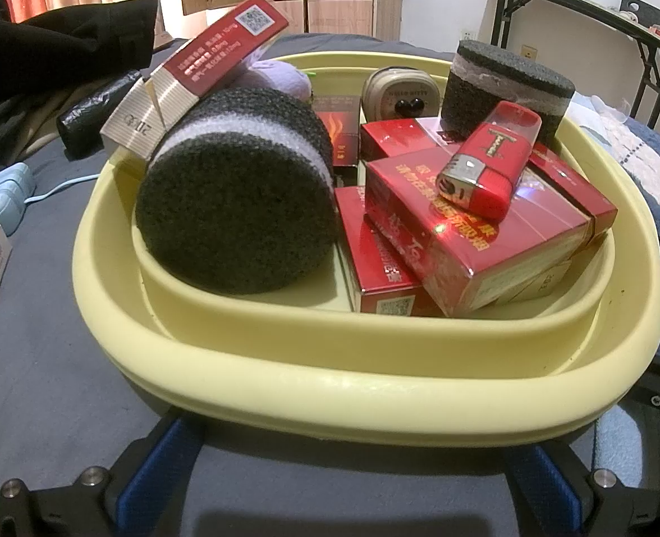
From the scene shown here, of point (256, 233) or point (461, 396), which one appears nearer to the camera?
point (461, 396)

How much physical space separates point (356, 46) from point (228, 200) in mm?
340

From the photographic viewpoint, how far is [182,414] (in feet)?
0.293

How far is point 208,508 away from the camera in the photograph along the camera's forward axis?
8.0 cm

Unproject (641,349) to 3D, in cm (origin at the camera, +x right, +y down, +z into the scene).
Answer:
(8.3, 1.9, 6.3)

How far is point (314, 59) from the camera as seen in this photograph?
8.40 inches

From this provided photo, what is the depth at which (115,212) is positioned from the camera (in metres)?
0.114

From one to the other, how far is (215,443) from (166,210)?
73mm

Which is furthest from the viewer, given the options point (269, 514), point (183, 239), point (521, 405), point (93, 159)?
point (93, 159)

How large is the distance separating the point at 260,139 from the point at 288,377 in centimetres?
6.1

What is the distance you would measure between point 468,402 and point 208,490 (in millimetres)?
80

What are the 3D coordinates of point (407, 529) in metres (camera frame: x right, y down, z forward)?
(0.021, 0.073, 0.076)

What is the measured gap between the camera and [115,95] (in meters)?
0.207

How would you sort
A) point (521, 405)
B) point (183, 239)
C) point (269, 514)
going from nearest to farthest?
point (521, 405)
point (269, 514)
point (183, 239)

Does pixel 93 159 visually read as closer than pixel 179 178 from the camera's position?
No

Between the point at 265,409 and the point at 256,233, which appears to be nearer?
the point at 265,409

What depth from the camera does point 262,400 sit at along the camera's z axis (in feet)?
0.209

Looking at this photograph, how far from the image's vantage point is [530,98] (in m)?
0.112

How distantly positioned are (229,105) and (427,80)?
103 mm

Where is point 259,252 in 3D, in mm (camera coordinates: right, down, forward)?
(-23, -5, 109)

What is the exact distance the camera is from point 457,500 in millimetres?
80

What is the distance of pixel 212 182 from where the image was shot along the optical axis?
9.2cm

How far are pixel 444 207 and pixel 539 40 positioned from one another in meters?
1.918
